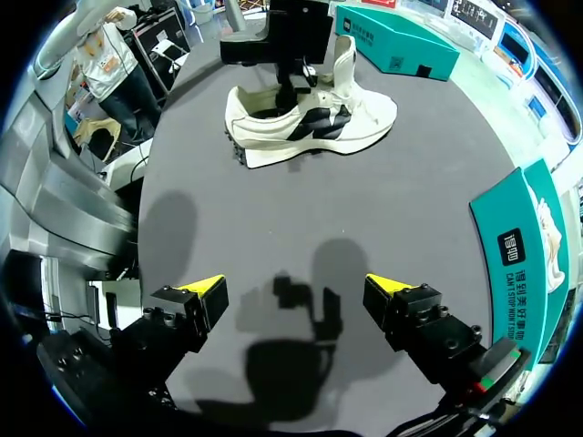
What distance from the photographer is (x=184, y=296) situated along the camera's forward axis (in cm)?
7.0

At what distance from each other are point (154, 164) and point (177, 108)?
179 mm

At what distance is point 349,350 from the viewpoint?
197 mm

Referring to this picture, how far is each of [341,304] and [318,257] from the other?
7.1cm

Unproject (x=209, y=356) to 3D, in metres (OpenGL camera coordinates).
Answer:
(-0.124, -0.214, -0.199)

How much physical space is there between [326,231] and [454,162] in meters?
0.307

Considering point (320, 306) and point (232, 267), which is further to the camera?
point (232, 267)

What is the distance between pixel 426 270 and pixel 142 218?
19.34 inches

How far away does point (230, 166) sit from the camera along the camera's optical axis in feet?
1.003

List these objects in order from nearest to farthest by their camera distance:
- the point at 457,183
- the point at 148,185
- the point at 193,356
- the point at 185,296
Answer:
the point at 185,296
the point at 193,356
the point at 457,183
the point at 148,185

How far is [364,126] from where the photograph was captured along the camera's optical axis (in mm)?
266

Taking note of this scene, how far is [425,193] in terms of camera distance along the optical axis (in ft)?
0.876

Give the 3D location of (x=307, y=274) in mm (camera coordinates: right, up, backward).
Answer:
(16, -84, -239)

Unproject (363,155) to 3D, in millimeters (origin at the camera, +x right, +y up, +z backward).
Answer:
(112, 90, -297)

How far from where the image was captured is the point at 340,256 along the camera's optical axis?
24.5cm

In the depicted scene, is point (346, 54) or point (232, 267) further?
point (232, 267)

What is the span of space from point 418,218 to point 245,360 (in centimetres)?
32.8

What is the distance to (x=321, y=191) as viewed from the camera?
279mm

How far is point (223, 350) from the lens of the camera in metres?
0.204

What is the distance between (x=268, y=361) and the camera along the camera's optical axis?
19.7 centimetres

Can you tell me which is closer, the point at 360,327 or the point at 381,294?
the point at 381,294

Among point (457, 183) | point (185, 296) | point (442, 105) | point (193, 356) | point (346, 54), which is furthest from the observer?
point (442, 105)

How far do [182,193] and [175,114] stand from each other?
25.7 cm
